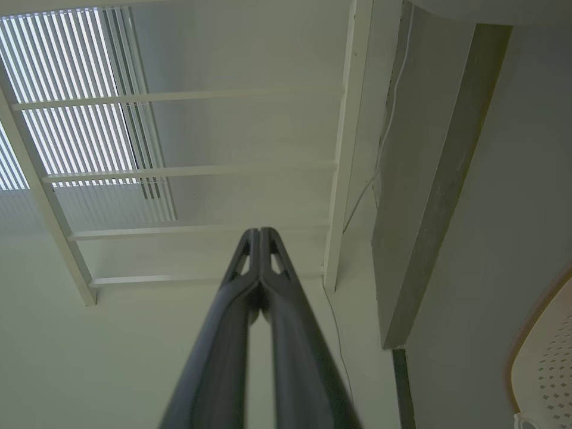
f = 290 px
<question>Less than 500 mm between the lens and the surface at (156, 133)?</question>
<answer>nope</answer>
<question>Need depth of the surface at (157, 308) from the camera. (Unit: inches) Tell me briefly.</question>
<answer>In camera coordinates, the surface at (157, 308) has a depth of 38.2 in.</answer>
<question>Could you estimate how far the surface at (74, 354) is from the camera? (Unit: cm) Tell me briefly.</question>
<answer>In this image, the depth of the surface at (74, 354) is roughly 89.9 cm.</answer>
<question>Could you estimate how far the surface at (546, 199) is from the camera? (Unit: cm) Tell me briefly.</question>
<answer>The surface at (546, 199) has a depth from the camera of 51.5 cm.</answer>
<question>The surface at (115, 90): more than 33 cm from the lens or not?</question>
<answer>yep</answer>
